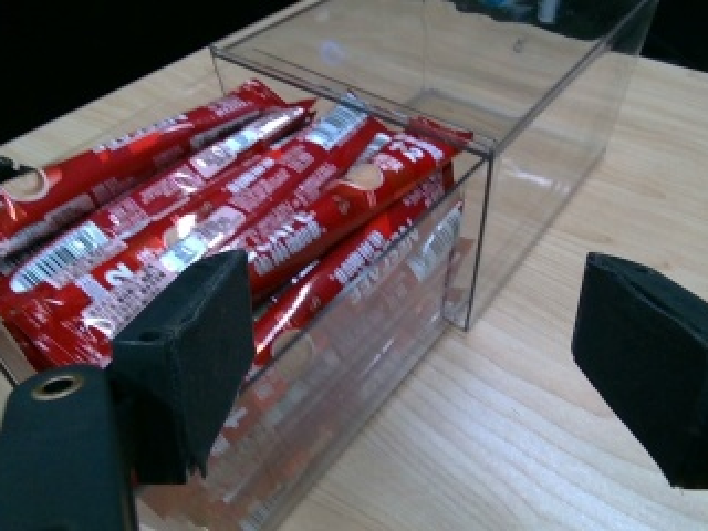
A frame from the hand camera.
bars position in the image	(x=237, y=189)
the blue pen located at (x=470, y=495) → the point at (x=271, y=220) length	not in the image
